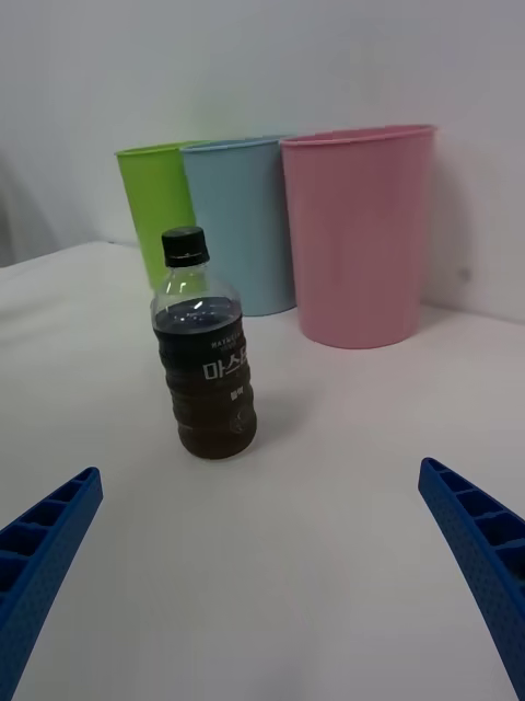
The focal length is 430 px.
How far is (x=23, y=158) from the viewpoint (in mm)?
1206

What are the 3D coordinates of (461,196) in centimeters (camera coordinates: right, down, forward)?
(23.6, -18.3, 49.6)

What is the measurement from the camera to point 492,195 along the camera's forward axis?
47.4 centimetres

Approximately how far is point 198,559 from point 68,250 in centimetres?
100.3

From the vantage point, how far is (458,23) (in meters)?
0.43

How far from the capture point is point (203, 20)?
624 mm

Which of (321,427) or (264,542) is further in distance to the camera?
(321,427)

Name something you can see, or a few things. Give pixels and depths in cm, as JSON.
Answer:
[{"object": "PET bottle", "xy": [206, 352], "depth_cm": 30.5}]

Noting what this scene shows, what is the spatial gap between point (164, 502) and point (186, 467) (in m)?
0.04

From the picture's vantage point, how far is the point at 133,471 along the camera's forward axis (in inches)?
14.01

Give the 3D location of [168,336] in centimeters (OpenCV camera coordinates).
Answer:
(-6.3, -1.2, 30.3)

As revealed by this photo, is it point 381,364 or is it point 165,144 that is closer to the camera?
point 381,364

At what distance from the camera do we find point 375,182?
1.317 ft

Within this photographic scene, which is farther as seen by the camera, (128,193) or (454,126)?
(128,193)

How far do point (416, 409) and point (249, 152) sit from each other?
338 millimetres

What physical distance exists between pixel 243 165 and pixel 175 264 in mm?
263

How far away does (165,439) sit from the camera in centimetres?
38.8

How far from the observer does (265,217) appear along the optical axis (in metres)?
0.54
